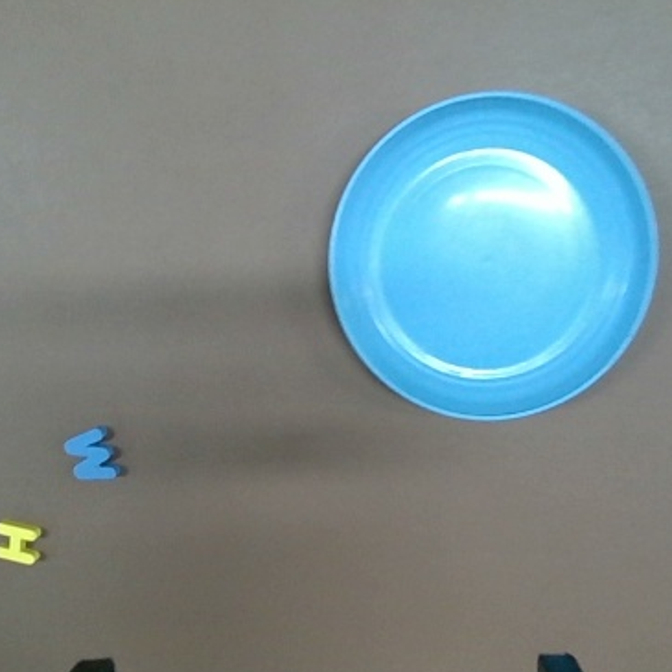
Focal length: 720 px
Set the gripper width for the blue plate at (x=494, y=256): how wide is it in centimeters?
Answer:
19.9cm.
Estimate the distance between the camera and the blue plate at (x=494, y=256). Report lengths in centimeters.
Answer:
45.0cm.
